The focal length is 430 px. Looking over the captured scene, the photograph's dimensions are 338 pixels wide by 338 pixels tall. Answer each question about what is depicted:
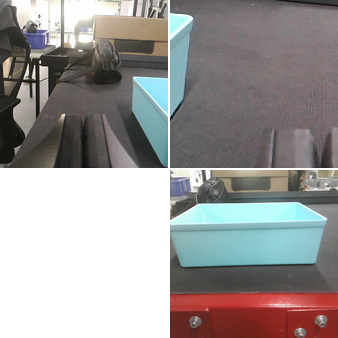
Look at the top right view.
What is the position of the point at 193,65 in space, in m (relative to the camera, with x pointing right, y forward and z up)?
(-0.086, 0.633, 0.027)

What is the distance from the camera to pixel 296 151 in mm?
98

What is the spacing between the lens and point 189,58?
65.8cm

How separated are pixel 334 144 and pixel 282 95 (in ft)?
1.463

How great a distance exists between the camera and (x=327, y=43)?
755mm

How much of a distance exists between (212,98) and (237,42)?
221 mm

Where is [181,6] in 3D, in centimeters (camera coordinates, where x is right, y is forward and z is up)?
(-14.9, 91.5, 16.2)

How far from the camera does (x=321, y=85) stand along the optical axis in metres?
0.590

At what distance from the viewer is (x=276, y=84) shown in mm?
585

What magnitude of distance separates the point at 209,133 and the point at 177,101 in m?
0.062

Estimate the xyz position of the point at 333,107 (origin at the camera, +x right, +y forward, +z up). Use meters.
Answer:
(0.097, 0.528, -0.030)

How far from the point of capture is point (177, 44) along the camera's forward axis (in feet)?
1.486

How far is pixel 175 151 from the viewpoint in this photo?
0.434 m

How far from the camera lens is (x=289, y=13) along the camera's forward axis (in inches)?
36.24

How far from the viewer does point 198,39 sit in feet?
2.443
